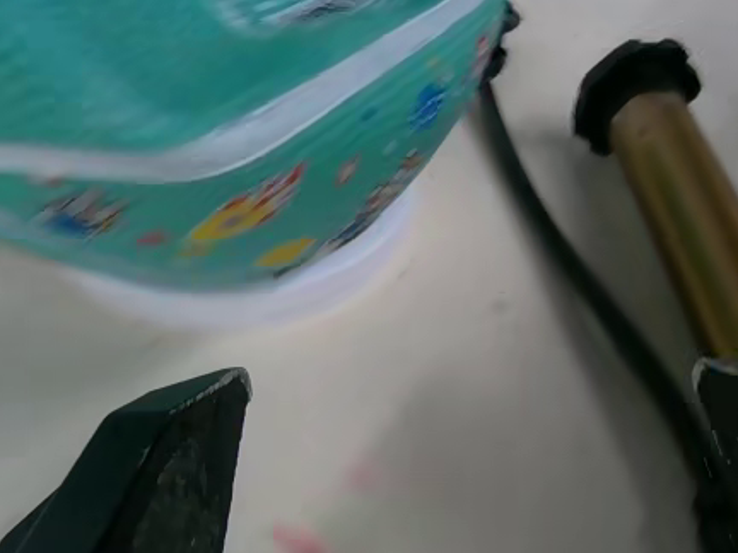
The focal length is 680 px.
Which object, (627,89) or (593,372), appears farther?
(627,89)

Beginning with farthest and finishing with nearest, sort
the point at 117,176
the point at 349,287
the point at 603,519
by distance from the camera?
the point at 349,287
the point at 603,519
the point at 117,176

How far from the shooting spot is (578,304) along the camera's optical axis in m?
0.192

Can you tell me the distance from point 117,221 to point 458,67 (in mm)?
76

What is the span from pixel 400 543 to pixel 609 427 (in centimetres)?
6.1

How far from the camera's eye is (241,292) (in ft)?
0.581

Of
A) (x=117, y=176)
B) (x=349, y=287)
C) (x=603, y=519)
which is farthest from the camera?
(x=349, y=287)

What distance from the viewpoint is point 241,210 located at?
12.6 centimetres

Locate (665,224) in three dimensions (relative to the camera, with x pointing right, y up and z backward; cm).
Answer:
(8.9, 1.6, -20.0)

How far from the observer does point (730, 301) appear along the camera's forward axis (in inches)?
6.94

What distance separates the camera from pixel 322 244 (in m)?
0.162

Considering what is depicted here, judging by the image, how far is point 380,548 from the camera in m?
0.142

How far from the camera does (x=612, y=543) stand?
0.144 meters

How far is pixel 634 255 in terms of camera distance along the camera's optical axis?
0.680ft

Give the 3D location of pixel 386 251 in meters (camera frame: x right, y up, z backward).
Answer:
(0.006, 0.007, -0.203)

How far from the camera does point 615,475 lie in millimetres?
156

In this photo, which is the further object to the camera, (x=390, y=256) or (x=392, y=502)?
(x=390, y=256)

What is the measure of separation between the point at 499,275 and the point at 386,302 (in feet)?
0.116

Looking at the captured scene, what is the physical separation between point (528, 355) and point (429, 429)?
0.036m

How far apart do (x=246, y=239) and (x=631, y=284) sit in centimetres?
12.0

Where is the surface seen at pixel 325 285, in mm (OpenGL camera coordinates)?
(-12, -3, -192)

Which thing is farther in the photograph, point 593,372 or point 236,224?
point 593,372
